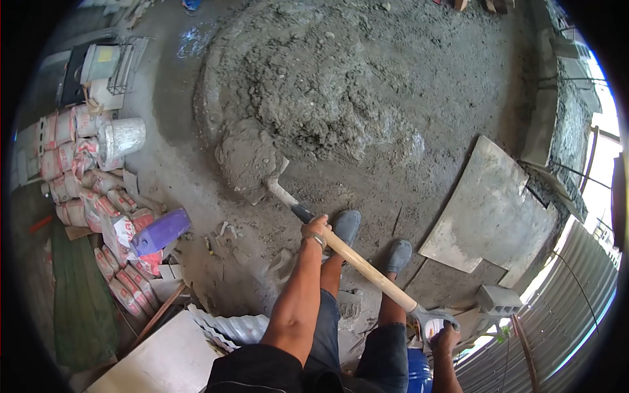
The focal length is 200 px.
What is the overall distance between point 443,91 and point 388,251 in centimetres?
78.4

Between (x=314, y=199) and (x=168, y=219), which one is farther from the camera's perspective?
(x=168, y=219)

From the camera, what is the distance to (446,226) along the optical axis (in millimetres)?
801

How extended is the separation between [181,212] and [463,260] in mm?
1714

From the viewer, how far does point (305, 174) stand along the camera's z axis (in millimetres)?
882

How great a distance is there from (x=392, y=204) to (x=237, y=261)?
0.954 m

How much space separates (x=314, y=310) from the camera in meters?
0.361

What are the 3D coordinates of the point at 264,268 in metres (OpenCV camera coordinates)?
(-0.319, 0.389, 1.112)

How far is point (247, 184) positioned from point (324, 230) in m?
0.344

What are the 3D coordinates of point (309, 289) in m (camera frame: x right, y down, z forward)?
(-0.019, 0.177, 0.387)

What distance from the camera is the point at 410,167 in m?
0.775

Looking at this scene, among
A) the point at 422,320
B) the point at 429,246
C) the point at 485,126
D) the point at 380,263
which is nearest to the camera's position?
the point at 422,320

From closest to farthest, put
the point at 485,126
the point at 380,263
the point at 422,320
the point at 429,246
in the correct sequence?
the point at 422,320
the point at 485,126
the point at 429,246
the point at 380,263

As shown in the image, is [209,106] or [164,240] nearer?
[209,106]

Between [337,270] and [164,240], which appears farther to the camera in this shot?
[164,240]

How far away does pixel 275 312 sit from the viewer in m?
0.336

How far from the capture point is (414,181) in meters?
0.790

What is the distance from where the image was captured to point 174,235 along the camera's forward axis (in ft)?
3.339

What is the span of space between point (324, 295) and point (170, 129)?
1278 millimetres

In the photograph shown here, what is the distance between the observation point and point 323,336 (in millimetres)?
456

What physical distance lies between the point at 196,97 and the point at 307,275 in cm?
97.2

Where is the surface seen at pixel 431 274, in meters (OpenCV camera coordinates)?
(0.617, 0.394, 0.936)

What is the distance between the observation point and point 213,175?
1.010 meters
